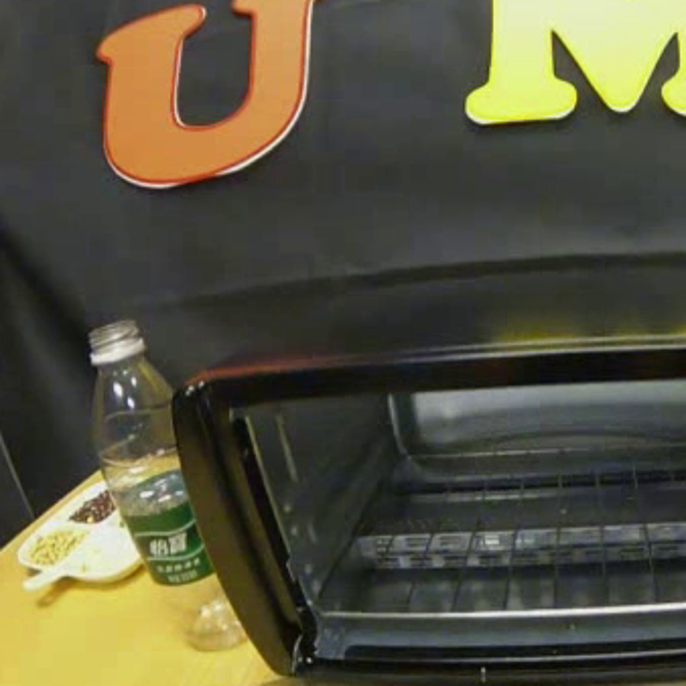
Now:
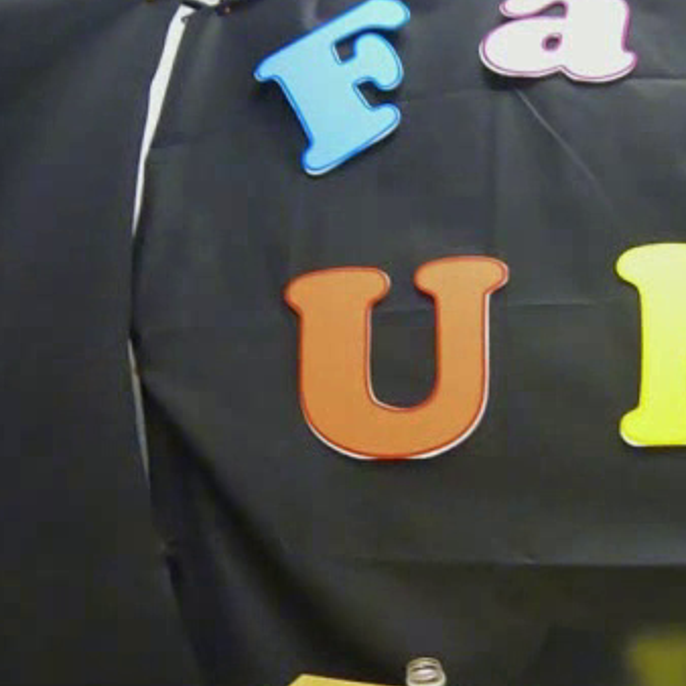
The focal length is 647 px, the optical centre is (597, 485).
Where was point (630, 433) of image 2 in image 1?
[477, 110]
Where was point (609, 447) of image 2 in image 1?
[454, 130]
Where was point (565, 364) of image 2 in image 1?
[399, 52]
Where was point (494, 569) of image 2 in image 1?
[312, 298]
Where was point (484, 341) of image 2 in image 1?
[304, 43]
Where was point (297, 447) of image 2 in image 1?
[101, 196]
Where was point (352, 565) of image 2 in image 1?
[156, 322]
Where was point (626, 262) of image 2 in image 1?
out of view
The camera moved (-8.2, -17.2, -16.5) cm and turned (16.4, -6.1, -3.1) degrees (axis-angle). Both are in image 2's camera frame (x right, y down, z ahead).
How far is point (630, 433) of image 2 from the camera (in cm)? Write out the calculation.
Same point in image 1: (477, 110)
Lens distortion: too large to triangulate
Depth by eye ≈ 80.7 cm
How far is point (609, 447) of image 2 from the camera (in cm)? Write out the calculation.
Same point in image 1: (454, 130)
Lens distortion: too large to triangulate
Depth by eye ≈ 80.6 cm
